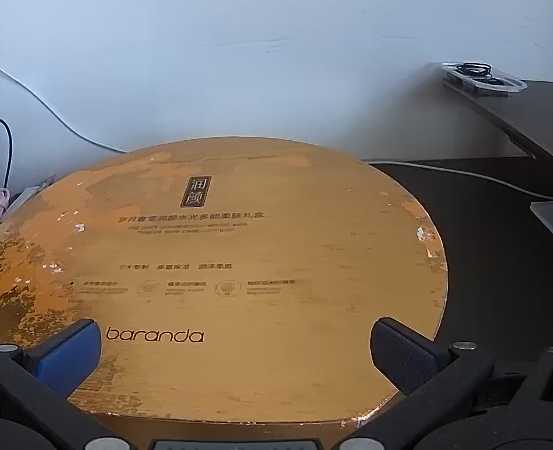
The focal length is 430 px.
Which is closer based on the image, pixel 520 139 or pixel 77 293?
pixel 77 293

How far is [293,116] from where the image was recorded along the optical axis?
1.978ft

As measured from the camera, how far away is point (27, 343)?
0.732 ft

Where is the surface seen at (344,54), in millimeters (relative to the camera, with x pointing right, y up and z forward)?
(95, 230, 559)

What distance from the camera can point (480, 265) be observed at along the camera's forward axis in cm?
41.2

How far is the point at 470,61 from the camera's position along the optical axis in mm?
563

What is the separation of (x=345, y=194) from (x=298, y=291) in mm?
117

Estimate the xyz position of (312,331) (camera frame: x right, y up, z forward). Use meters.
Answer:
(0.020, -0.057, 0.231)

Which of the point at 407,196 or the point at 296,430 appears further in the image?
the point at 407,196

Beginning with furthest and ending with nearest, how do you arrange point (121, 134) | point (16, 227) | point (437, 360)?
point (121, 134) → point (16, 227) → point (437, 360)

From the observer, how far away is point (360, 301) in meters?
0.25

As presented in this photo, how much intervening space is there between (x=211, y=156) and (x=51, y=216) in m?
0.16

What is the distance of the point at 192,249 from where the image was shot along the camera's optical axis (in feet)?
0.97

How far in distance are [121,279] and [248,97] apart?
0.39 m

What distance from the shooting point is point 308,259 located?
28.1 cm

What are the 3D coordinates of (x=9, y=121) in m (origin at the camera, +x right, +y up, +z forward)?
(-0.414, 0.162, 0.577)

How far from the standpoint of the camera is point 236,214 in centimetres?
32.9

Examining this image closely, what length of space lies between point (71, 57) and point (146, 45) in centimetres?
11.3

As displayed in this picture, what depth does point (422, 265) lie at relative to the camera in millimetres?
269

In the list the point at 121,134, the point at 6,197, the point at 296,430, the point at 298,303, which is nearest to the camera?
the point at 296,430

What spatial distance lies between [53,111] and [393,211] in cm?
51.4

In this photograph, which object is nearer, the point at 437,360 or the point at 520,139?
the point at 437,360

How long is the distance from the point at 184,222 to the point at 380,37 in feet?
1.31
